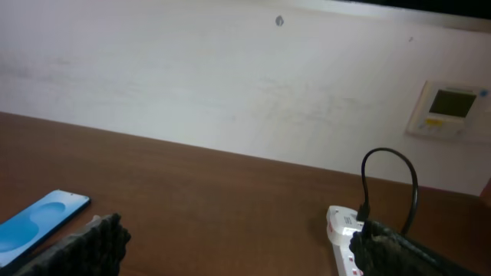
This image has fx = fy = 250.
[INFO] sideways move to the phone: 31.1 cm to the left
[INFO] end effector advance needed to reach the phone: 20.6 cm
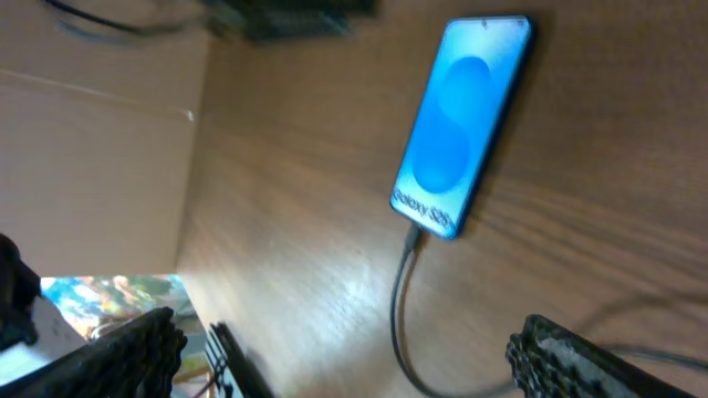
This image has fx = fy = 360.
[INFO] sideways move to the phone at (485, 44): 9.4 cm to the right
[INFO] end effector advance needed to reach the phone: 20.4 cm
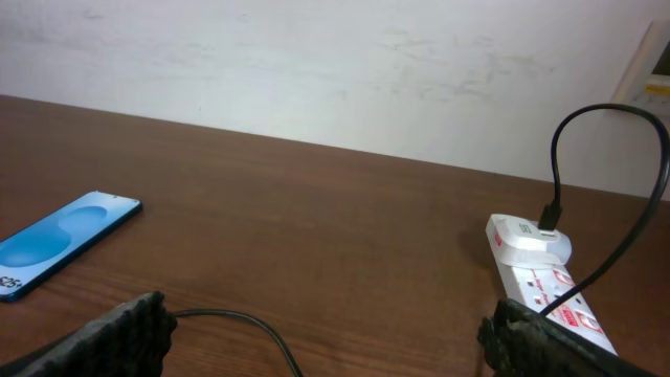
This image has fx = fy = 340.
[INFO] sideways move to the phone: 28.0 cm to the left
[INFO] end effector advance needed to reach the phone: 19.7 cm
